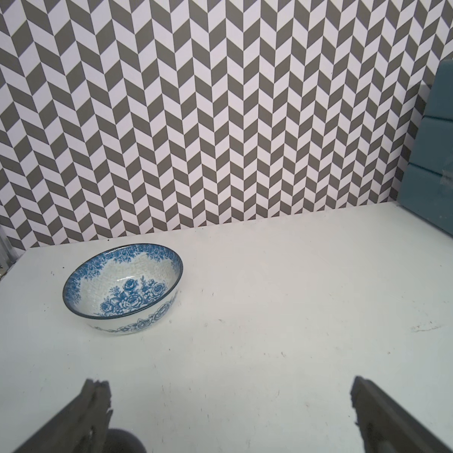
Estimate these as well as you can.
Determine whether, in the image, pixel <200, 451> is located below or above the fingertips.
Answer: Pixel <200, 451> appears below the fingertips in the image.
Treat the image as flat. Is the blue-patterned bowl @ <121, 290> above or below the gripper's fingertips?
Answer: In the image, the blue-patterned bowl @ <121, 290> is above the gripper's fingertips.
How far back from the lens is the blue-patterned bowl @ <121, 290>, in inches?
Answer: 13.1 inches or so.
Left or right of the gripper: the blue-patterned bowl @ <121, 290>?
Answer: I'd say left.
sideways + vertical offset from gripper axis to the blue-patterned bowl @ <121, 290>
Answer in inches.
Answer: It's 4.9 inches to the left and 4.6 inches down in the gripper's frame.
